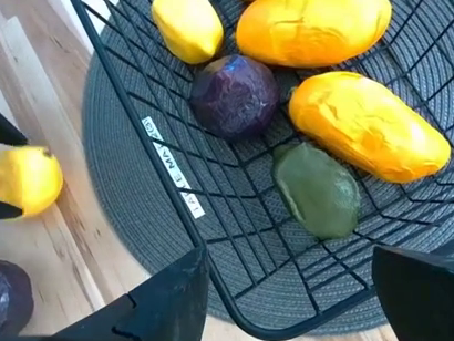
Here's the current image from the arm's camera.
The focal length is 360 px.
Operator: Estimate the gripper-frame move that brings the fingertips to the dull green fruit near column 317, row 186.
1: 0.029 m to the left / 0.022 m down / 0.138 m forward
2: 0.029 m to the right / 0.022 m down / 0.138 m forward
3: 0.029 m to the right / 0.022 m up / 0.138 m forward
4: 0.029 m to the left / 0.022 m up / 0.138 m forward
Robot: 2
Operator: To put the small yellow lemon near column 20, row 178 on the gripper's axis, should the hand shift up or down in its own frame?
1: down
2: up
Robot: 1
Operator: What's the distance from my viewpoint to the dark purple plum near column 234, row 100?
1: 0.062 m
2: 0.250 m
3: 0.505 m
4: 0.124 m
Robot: 2
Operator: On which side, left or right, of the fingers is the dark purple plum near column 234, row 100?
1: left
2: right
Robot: 1
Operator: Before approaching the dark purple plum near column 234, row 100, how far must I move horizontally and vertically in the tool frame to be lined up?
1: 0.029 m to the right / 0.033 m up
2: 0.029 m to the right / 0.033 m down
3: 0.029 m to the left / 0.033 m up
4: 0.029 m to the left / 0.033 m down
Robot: 3
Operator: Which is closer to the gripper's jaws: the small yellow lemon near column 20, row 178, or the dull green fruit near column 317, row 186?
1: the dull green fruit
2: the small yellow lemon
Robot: 1
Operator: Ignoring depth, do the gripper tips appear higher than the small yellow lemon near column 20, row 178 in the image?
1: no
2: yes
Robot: 1
